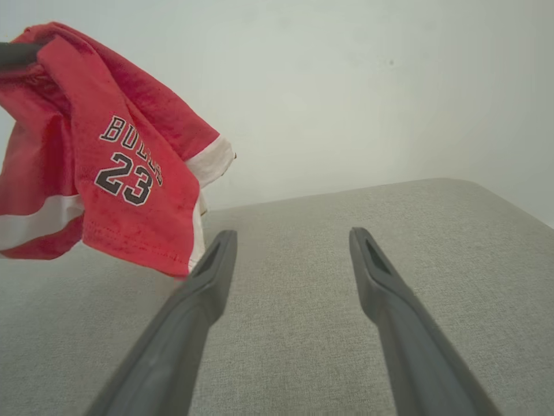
<question>Tell me the distance from the viewpoint to point x=83, y=168. (Unit: cm)</question>
<answer>22.4 cm</answer>
<question>Point x=407, y=340 — depth? (Unit: cm)</question>
<answer>6.2 cm</answer>
<question>From where this photo was taken, how far away is point x=126, y=311? (Unit: cm)</question>
<answer>31.9 cm</answer>
<question>Please compare point x=164, y=246 and point x=500, y=170 and say which is nearer to the camera.</question>
<answer>point x=164, y=246</answer>
<question>does point x=465, y=378 sit further than 10 cm away from the lens
Yes or no?</question>
<answer>no</answer>
<question>Where along the depth axis is point x=157, y=159, counting from the camera? (Unit: cm)</question>
<answer>26.6 cm</answer>
